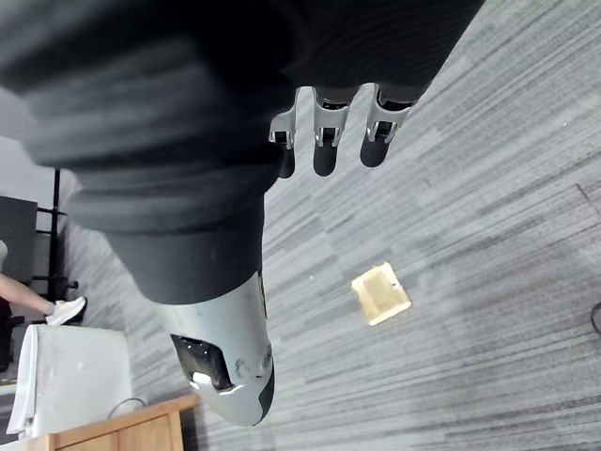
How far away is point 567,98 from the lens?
49.6 cm

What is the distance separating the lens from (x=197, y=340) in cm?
7.4

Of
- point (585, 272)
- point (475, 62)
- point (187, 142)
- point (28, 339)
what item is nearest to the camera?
point (187, 142)

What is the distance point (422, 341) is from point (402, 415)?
15.6 cm

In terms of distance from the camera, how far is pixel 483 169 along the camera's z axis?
0.567 meters

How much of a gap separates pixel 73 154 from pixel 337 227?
720mm

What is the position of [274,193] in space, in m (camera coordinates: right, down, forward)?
(-0.061, -0.146, 0.942)

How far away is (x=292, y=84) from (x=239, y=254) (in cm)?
4.0

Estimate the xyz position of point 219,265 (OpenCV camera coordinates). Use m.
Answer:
(-0.017, 0.006, 0.064)

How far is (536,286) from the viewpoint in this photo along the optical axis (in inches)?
18.75

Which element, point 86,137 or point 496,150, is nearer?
point 86,137

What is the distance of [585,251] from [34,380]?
1.828 metres

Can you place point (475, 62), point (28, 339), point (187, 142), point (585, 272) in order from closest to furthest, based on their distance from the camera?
1. point (187, 142)
2. point (585, 272)
3. point (475, 62)
4. point (28, 339)

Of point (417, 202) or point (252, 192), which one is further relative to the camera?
point (417, 202)

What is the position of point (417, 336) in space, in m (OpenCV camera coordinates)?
(0.253, 0.203, 0.580)

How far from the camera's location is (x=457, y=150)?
60.4cm

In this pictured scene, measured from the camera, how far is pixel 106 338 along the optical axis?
1489 millimetres

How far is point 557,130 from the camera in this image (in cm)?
49.9

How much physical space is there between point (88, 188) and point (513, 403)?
2.119 feet

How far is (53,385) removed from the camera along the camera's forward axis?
121.4cm

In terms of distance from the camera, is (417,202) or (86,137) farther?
(417,202)

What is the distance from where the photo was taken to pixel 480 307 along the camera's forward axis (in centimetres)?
52.1

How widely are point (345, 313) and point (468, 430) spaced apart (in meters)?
0.310
